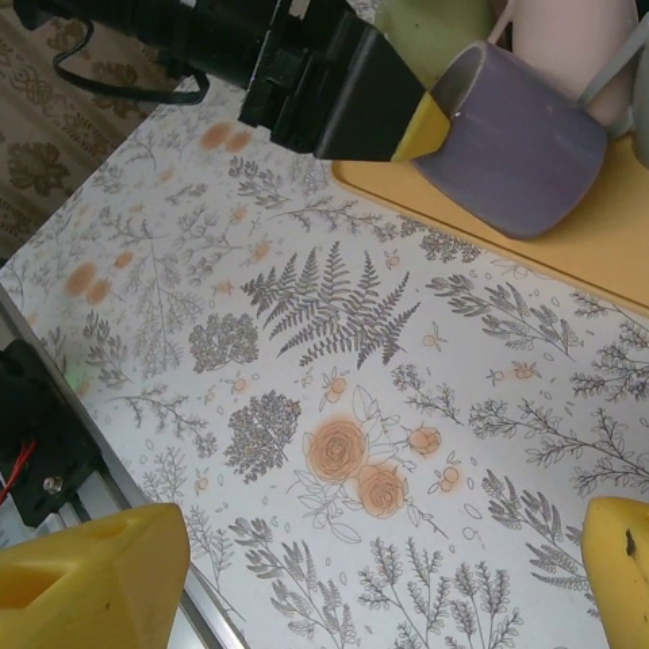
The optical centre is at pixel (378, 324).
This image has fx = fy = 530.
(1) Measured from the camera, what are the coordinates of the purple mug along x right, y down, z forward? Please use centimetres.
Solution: (7.6, -9.0, 28.3)
